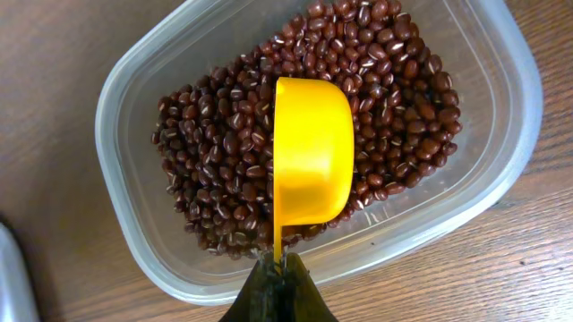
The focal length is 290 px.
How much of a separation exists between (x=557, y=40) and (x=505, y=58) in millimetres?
93

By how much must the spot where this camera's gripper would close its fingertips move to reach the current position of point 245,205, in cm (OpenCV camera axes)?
(-1.7, -1.4, 3.9)

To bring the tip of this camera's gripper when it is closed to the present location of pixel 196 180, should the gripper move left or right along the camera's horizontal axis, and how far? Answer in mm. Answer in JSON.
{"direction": "left", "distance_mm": 42}

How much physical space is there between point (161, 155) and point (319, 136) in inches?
3.67

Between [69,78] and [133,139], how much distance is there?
0.172m

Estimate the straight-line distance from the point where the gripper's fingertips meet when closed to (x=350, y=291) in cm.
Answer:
9.1

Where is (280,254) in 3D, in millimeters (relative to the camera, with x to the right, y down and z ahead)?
(-1, 28, 85)

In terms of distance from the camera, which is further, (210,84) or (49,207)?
(49,207)

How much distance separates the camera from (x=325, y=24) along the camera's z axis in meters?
0.132

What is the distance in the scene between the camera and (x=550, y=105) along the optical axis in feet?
0.453

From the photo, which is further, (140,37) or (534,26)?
(140,37)

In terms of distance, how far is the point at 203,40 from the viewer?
130 mm

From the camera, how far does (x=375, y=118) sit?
12.9 centimetres

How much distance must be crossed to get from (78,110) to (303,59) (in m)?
0.217

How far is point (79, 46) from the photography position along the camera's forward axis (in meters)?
0.249

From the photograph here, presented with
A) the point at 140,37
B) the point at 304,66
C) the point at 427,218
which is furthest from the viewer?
the point at 140,37

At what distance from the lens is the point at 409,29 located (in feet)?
0.396

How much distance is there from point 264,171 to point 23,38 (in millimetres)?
305

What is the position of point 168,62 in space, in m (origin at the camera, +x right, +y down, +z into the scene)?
(-0.053, -0.045, 0.133)

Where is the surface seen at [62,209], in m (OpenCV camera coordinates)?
(-0.193, 0.043, 0.250)

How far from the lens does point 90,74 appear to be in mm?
244

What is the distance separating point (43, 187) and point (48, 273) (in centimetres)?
7.6

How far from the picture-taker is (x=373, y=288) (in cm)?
16.3

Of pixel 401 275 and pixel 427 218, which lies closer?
pixel 427 218

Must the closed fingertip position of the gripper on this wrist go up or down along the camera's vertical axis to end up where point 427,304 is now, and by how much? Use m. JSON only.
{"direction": "down", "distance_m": 0.042}

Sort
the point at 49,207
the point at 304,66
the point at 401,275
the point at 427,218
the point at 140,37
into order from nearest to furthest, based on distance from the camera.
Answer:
the point at 427,218
the point at 304,66
the point at 401,275
the point at 140,37
the point at 49,207

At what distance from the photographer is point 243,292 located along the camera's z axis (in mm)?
67
